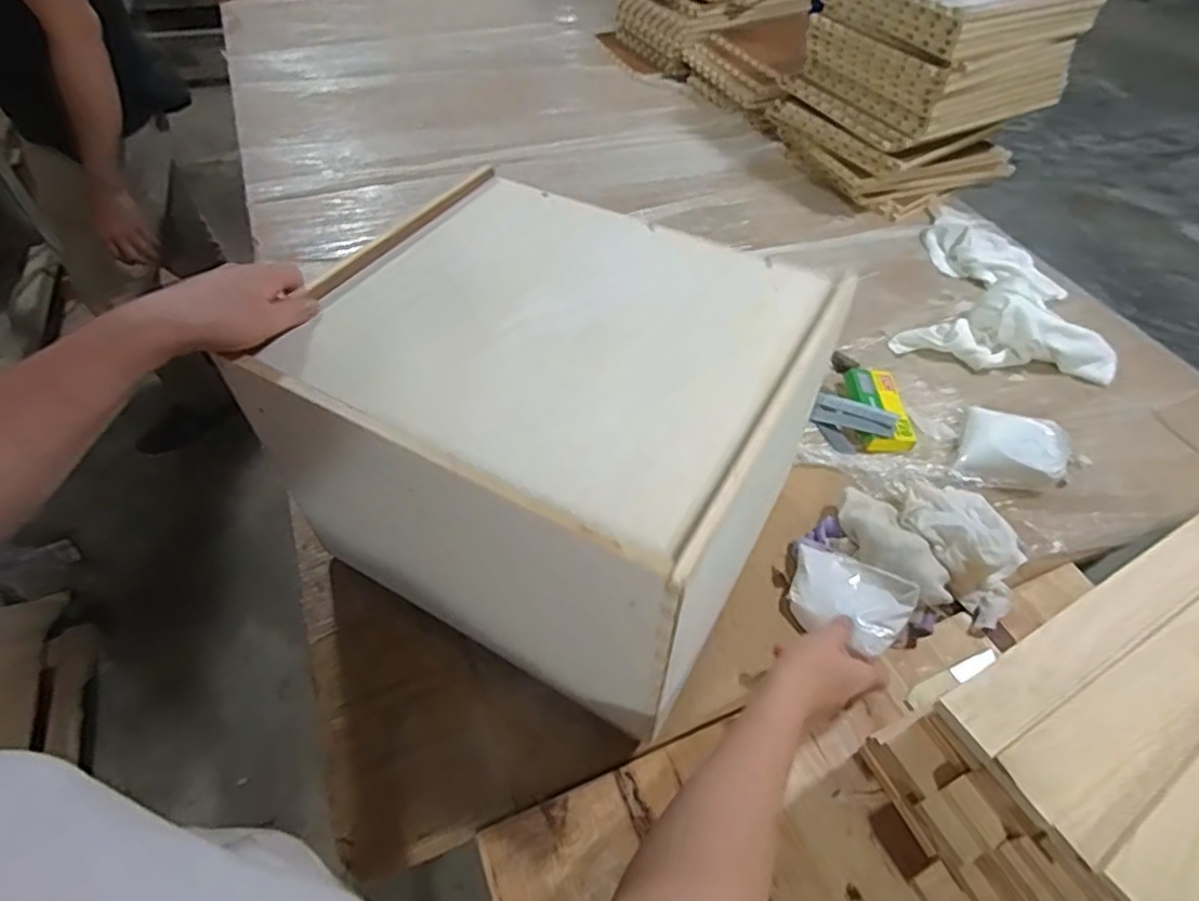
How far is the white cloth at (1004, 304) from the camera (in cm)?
98.2
